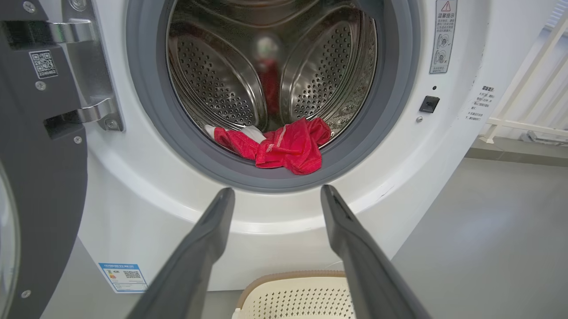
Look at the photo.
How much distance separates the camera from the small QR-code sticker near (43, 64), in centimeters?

15.8 centimeters or so.

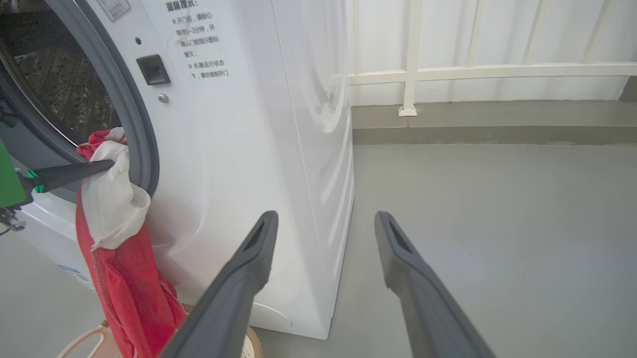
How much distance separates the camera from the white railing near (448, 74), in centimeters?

82.9 centimeters or so.

